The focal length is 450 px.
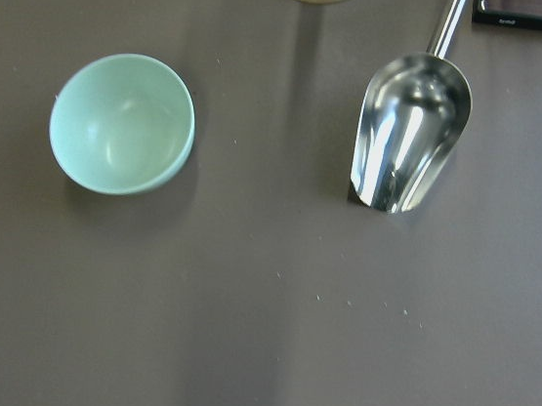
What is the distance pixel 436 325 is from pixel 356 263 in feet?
0.30

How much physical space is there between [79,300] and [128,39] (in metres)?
0.28

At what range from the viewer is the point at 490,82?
0.46 m

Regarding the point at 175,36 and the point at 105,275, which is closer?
the point at 105,275

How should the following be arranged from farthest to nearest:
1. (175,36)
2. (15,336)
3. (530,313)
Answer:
(175,36) → (15,336) → (530,313)

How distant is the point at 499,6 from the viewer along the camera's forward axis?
0.47 meters

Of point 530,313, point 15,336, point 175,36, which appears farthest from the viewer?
point 175,36

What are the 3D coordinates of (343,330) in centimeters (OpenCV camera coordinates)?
(6.7, 11.8, 41.6)

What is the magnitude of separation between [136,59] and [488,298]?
404 mm

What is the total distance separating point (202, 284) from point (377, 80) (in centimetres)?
25.7

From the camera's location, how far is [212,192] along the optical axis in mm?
459

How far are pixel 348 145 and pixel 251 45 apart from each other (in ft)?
0.51

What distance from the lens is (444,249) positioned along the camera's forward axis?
0.43 meters

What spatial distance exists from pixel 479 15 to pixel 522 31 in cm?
5.1

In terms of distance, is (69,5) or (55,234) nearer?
(55,234)

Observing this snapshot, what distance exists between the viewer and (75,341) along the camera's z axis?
435 mm

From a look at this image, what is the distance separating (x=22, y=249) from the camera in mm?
461

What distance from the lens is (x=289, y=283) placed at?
1.413 feet

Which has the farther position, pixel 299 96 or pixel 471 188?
pixel 299 96

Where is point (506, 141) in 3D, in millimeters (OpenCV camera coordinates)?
(235, -62, 444)

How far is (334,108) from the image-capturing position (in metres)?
0.47

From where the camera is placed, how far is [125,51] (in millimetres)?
507

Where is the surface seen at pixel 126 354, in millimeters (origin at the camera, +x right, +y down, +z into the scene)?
(-136, 143, 428)
